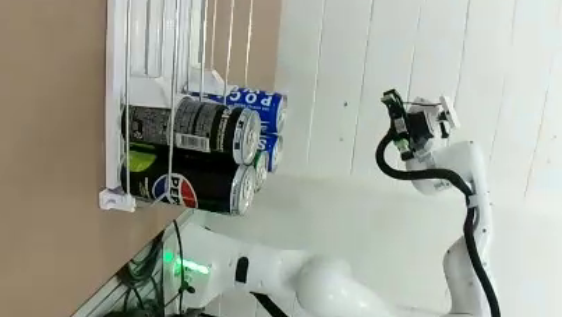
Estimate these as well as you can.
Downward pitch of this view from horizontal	12°
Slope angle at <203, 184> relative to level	85°
